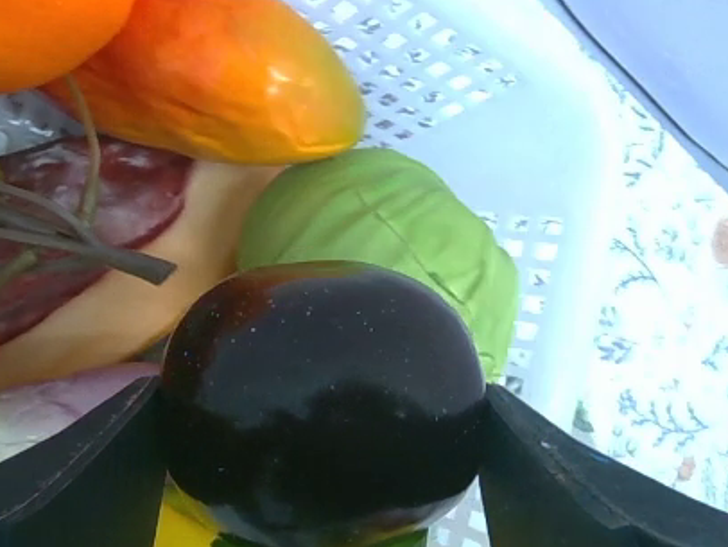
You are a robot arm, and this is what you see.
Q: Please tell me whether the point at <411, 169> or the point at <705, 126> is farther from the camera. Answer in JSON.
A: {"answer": "point at <705, 126>"}
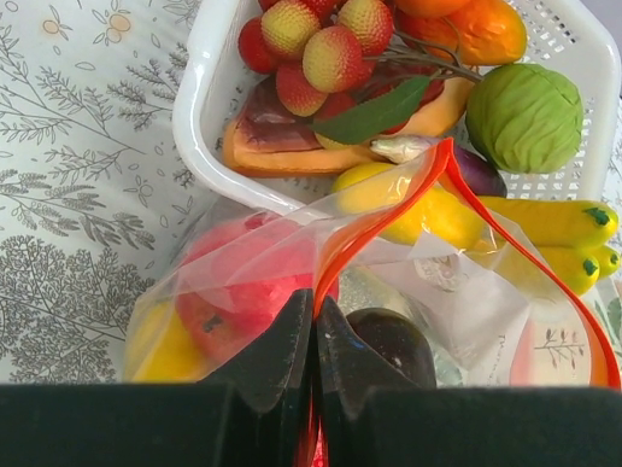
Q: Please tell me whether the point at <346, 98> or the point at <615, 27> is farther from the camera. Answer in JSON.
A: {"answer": "point at <615, 27>"}
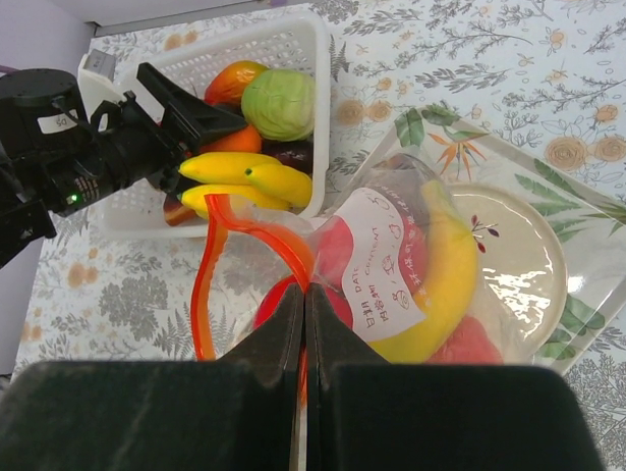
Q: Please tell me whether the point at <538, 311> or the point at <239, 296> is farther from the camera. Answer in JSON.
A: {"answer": "point at <239, 296>"}
